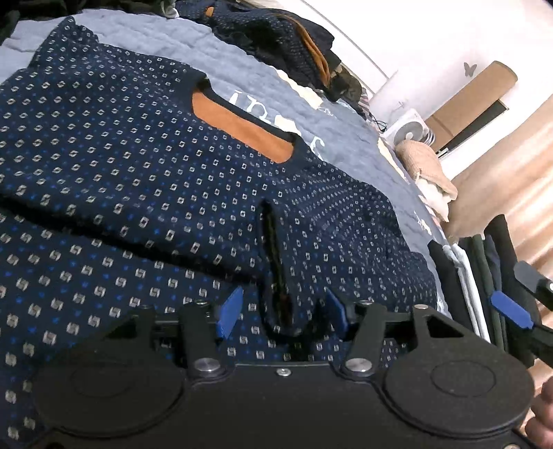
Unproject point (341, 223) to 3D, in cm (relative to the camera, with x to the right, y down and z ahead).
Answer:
(6.2, -0.4, 27.3)

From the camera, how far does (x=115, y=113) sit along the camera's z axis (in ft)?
0.444

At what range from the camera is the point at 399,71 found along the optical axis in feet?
4.905

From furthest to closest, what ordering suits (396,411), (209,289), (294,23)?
(294,23)
(209,289)
(396,411)

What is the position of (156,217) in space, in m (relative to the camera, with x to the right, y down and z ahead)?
(-0.068, -0.006, 0.126)

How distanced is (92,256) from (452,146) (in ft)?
7.024

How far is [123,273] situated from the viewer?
111 millimetres

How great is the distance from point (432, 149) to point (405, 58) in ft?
2.314

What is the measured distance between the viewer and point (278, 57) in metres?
0.632

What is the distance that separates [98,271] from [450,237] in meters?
1.744

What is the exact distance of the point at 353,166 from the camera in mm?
492

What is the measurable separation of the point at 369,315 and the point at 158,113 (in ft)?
0.625

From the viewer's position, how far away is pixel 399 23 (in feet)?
3.943

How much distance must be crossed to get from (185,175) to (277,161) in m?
0.144

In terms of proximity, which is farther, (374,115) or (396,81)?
(374,115)

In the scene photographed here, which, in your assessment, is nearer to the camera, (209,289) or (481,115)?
(209,289)

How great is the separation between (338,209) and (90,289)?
10.05 inches

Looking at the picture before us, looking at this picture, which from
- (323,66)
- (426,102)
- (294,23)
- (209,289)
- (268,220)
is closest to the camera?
(209,289)

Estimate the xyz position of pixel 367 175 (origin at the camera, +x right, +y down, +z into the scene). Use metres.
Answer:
(0.181, -0.113, 0.530)

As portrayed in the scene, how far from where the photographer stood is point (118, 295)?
10.3 cm

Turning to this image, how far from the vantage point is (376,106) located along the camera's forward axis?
1719 mm

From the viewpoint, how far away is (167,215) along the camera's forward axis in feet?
0.436
